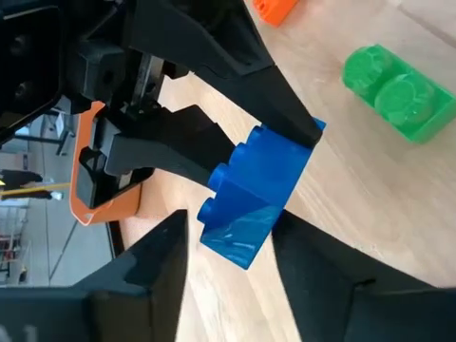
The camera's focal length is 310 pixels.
Is the green block leftward or rightward of the gripper?
right
Along the hand's up/down axis, how far is the green block from the gripper's pointing line, in inches?
up by 1.4 in
Work out how far the green block is from the camera's viewpoint. Report lengths in inches.
6.2 in
